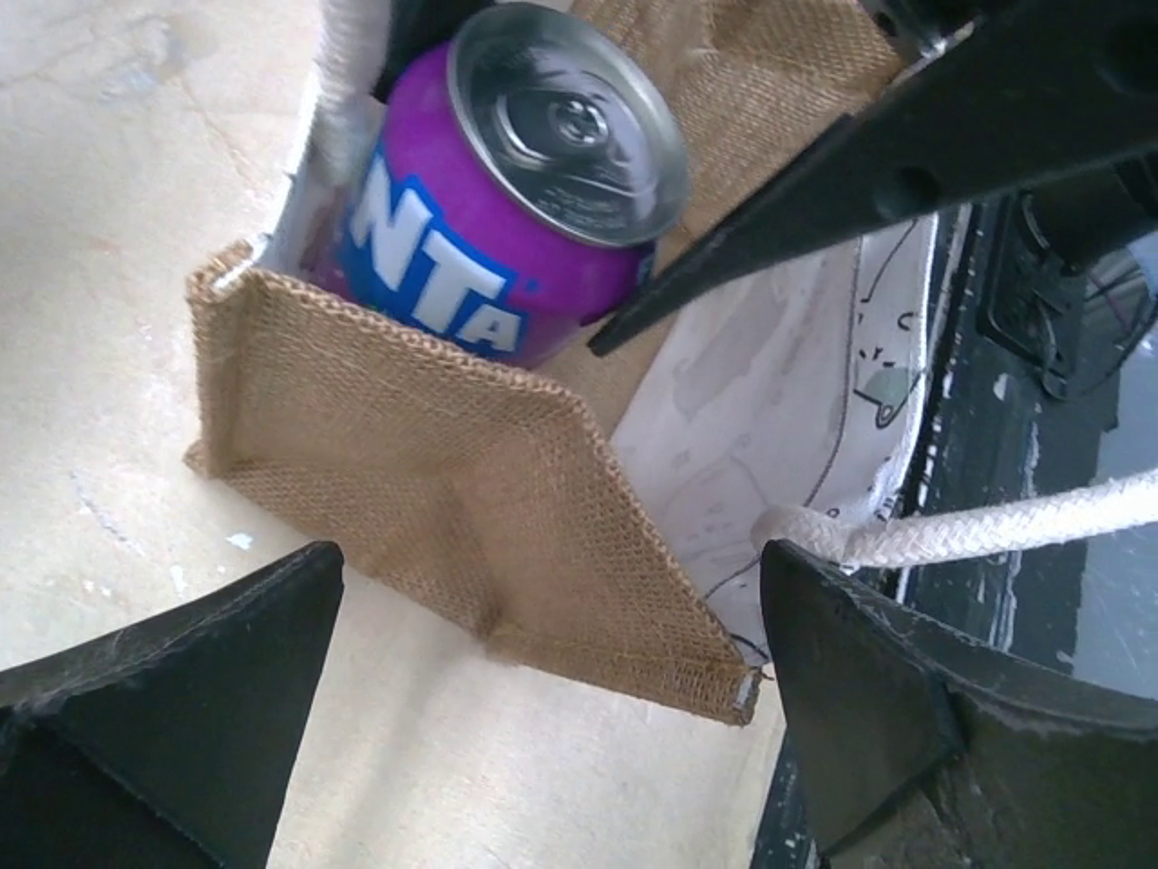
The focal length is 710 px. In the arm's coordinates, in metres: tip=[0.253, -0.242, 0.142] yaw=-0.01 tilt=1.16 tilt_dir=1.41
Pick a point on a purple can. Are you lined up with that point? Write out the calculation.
Purple can: pixel (525, 185)
Where the gripper would land if lowered vertically: (460, 600)
Gap right in the picture ≈ -0.017 m (measured parallel to the ground, though from here the point appears right of the landing spot)
Gap up in the picture ≈ 0.062 m
Picture right, in the arm's axes = (cos(yaw), sin(yaw)) = (cos(-0.01), sin(-0.01)) = (1.000, -0.010)
Picture up, in the arm's axes = (-sin(yaw), cos(yaw)) = (0.010, 1.000)
Move = gap right × picture right + gap up × picture up = -0.017 × (1.000, -0.010) + 0.062 × (0.010, 1.000) = (-0.016, 0.062) m
Goal = tip + move = (0.253, -0.242) + (-0.016, 0.062) = (0.237, -0.180) m
Distance to move = √((-0.016)² + 0.062²) = 0.064 m
Lined up (within 0.02 m)? 0.064 ≥ 0.02, so no
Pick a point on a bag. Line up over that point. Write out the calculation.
Bag: pixel (509, 448)
Where the gripper would land if lowered vertically: (460, 600)
Gap right in the picture ≈ -0.009 m (measured parallel to the ground, though from here the point appears right of the landing spot)
Gap up in the picture ≈ 0.023 m
Picture right, in the arm's axes = (cos(yaw), sin(yaw)) = (cos(-0.01), sin(-0.01)) = (1.000, -0.010)
Picture up, in the arm's axes = (-sin(yaw), cos(yaw)) = (0.010, 1.000)
Move = gap right × picture right + gap up × picture up = -0.009 × (1.000, -0.010) + 0.023 × (0.010, 1.000) = (-0.009, 0.023) m
Goal = tip + move = (0.253, -0.242) + (-0.009, 0.023) = (0.244, -0.219) m
Distance to move = √((-0.009)² + 0.023²) = 0.025 m
Lined up before the move (within 0.02 m)? 0.025 ≥ 0.02, so no
